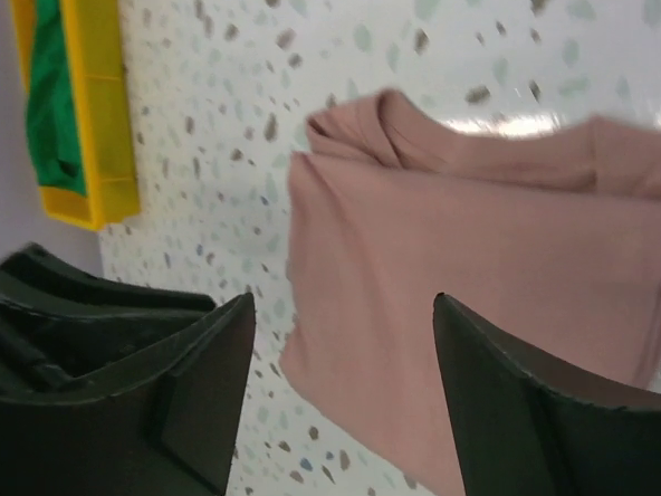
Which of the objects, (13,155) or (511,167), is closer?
(511,167)

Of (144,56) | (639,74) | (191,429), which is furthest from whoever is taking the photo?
(144,56)

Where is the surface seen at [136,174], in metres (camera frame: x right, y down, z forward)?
(-0.255, -0.096, 0.587)

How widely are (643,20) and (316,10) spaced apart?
0.21 m

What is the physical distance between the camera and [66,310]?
0.25 meters

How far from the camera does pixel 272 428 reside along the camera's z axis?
45.1 centimetres

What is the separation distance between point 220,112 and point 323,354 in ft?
0.81

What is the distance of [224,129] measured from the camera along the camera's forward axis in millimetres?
423

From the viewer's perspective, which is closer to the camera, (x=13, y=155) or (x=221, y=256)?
(x=221, y=256)

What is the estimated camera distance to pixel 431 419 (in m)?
0.29

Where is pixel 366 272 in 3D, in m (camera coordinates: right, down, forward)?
(0.026, 0.017, 0.312)

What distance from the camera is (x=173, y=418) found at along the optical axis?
3.13 inches

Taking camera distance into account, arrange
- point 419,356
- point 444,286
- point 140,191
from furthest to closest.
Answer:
point 140,191, point 419,356, point 444,286

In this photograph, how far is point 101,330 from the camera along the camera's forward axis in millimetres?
256

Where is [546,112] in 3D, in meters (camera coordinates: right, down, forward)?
(0.109, -0.069, 0.217)

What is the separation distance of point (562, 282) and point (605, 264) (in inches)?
0.88

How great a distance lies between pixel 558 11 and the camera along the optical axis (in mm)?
206

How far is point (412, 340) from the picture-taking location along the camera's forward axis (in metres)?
0.30

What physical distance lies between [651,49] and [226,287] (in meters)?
0.40

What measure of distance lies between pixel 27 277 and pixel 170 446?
9.28 inches

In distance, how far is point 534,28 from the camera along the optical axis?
8.47 inches

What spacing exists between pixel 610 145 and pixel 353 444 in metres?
0.29

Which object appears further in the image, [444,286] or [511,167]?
[444,286]
